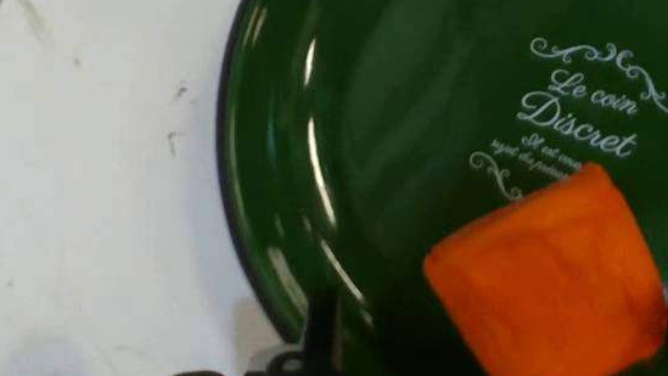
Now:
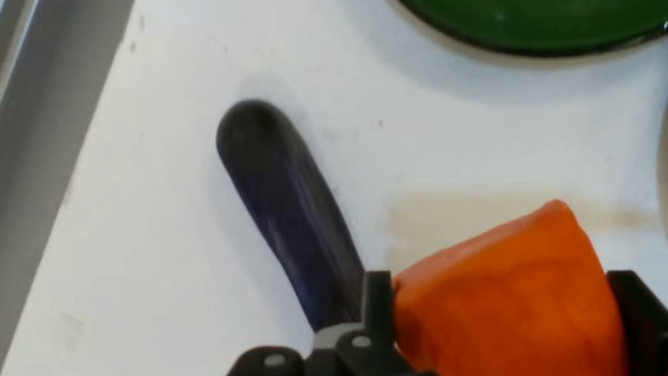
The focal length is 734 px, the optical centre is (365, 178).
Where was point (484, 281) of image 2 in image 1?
moved
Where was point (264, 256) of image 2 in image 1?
out of view
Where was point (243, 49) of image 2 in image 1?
[36, 290]
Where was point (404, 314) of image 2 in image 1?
moved
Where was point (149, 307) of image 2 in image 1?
out of view
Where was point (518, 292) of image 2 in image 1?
moved
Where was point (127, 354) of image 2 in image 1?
out of view
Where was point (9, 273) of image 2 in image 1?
out of view
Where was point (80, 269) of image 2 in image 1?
out of view
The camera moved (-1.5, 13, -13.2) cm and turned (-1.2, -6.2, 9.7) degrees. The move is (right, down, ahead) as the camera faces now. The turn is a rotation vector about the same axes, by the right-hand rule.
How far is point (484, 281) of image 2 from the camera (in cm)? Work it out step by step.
Match in image 1: it moved, so can't triangulate
Depth by eye ≈ 16.9 cm
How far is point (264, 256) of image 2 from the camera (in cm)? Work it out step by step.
Match in image 1: out of view, so can't triangulate
Depth by eye ≈ 41.5 cm
